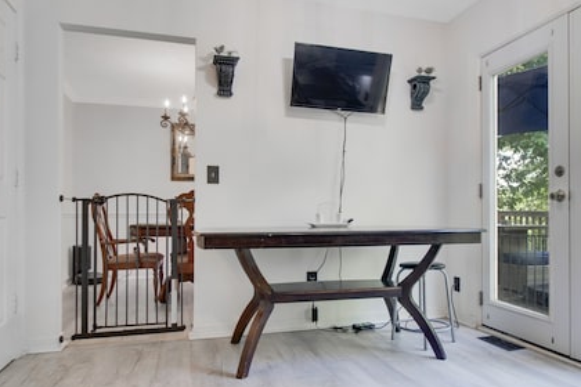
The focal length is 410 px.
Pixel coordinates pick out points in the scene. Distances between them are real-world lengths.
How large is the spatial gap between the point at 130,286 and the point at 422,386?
13.1 ft

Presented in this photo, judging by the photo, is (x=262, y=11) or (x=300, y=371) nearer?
(x=300, y=371)

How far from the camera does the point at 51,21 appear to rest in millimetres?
2762

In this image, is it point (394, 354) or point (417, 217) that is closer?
point (394, 354)

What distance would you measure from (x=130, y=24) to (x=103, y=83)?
8.67 feet

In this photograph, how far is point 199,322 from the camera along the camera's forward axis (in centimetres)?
284

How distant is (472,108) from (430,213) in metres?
0.88

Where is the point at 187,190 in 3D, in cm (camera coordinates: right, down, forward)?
(-146, -3, 602)

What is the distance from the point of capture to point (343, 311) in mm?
3116

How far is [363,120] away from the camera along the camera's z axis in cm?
323

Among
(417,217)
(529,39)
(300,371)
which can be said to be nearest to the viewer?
(300,371)

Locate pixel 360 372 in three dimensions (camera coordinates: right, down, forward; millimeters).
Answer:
(384, 978, 2171)

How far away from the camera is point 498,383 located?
6.47 ft

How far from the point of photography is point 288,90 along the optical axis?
3095 mm

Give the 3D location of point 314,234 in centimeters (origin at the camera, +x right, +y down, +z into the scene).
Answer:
(13, 21, 209)

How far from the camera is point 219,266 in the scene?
2.90 metres

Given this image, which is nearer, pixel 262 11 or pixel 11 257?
pixel 11 257

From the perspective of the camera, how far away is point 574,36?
2.32 meters

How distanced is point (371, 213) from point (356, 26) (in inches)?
57.4

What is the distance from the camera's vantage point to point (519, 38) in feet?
8.96

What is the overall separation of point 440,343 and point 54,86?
9.48 feet

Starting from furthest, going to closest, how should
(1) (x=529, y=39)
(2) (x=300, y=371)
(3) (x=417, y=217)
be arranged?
(3) (x=417, y=217) → (1) (x=529, y=39) → (2) (x=300, y=371)

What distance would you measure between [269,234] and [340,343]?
1.14 metres
